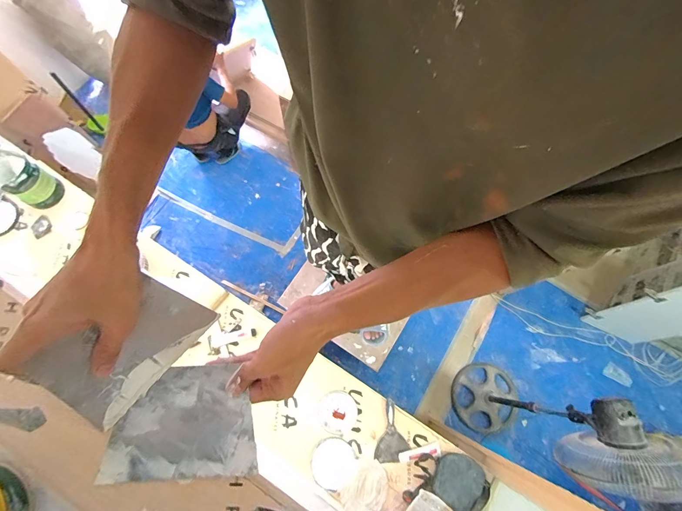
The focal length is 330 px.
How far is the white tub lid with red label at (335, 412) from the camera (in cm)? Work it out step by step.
Edge pixels: (338, 390), (338, 434)
Physical size ≈ 17.3 cm
Size in pixels = 434 - 390 = 44 px
Distance = focal length · physical size / size in pixels = 330 · 17.3 / 44 = 129.8 cm
